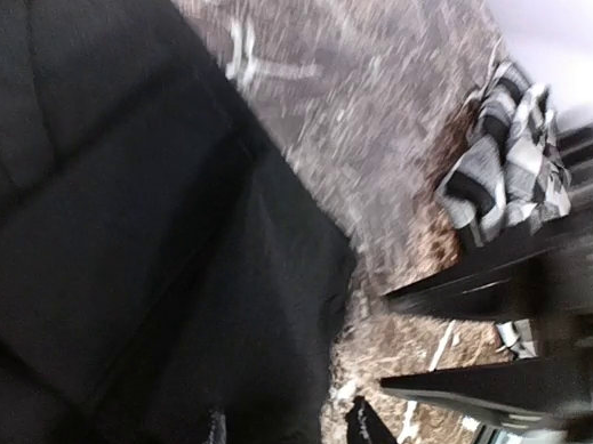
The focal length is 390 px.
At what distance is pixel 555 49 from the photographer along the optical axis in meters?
0.425

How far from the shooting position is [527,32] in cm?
43.2

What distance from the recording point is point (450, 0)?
330mm

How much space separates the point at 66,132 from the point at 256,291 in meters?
0.096

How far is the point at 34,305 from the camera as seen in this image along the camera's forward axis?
10.6cm

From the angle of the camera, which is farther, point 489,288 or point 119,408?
point 489,288

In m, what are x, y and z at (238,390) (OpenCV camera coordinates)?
(-0.023, 0.070, 0.151)

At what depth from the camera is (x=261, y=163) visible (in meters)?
0.170

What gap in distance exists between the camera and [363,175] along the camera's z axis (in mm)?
216

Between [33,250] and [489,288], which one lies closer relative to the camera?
[33,250]

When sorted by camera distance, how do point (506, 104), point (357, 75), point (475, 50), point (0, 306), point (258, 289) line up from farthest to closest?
point (475, 50)
point (506, 104)
point (357, 75)
point (258, 289)
point (0, 306)

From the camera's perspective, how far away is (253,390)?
15.5cm

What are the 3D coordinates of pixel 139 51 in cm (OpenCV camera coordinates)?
(-6.1, -6.7, 13.5)

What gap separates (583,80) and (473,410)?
0.514 meters

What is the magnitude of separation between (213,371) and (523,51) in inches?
21.78

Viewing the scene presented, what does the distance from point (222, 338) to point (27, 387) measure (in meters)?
0.077

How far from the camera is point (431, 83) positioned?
0.275 m

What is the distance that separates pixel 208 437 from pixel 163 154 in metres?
0.102

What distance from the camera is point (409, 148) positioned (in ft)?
0.807

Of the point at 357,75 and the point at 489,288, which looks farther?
the point at 357,75

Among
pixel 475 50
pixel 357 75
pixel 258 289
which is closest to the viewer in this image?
pixel 258 289

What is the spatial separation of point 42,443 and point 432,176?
265mm

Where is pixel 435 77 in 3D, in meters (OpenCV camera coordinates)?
(0.111, -0.113, 0.281)
